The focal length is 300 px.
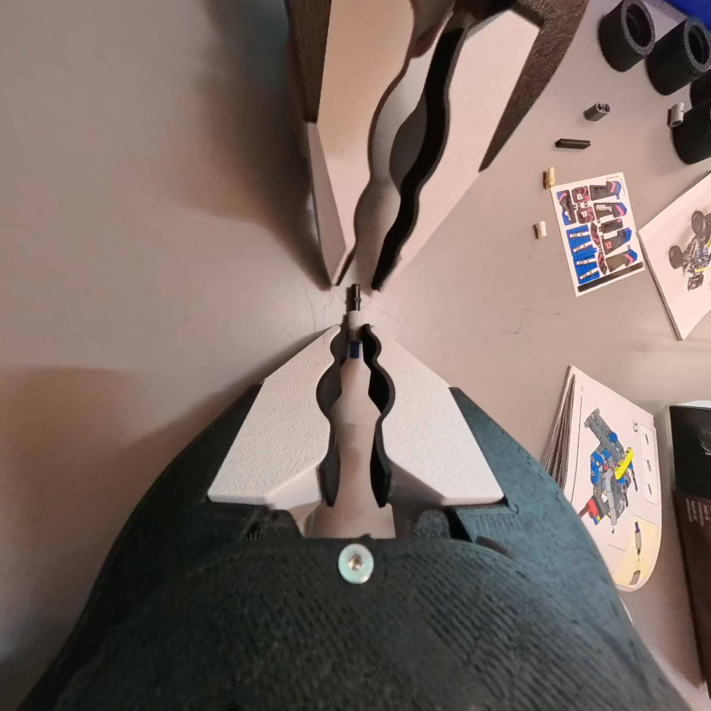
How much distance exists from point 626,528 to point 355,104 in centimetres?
28.8

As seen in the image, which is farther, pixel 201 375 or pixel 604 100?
pixel 604 100

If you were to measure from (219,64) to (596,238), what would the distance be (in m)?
0.263

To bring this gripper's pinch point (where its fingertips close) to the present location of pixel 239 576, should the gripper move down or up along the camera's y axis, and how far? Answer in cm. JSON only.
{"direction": "down", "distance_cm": 5.0}

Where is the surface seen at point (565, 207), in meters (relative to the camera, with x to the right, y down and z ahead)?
(0.150, -0.106, 0.213)

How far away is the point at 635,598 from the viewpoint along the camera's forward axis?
231 millimetres

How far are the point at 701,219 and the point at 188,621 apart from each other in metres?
0.431

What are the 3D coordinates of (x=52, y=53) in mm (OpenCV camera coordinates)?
(-118, -118, 116)

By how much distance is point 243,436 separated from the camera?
0.077 meters

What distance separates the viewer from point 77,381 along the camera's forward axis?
0.117m

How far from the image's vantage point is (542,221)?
0.199m

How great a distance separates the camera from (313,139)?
0.328 ft

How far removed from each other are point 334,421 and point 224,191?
0.396 ft

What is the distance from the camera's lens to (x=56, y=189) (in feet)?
0.381

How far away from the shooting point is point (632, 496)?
208mm

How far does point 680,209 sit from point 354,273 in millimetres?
308

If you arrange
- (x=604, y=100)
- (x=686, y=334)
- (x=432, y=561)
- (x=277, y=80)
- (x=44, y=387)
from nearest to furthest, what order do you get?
1. (x=432, y=561)
2. (x=44, y=387)
3. (x=277, y=80)
4. (x=604, y=100)
5. (x=686, y=334)

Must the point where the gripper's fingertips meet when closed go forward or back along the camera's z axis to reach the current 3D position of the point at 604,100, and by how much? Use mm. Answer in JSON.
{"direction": "forward", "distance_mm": 77}

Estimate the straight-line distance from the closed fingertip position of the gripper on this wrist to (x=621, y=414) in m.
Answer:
0.219

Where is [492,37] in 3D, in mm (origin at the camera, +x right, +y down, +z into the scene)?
(43, -99, 93)

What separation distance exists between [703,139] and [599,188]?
0.116 m

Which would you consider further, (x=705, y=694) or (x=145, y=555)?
(x=705, y=694)

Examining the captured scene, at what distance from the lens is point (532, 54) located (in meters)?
0.098

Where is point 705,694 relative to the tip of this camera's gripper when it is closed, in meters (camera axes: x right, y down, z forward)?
(0.305, 0.310, 0.108)

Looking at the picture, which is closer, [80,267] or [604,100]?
[80,267]

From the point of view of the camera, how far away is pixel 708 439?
22.6cm

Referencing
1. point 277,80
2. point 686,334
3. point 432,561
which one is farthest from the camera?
point 686,334
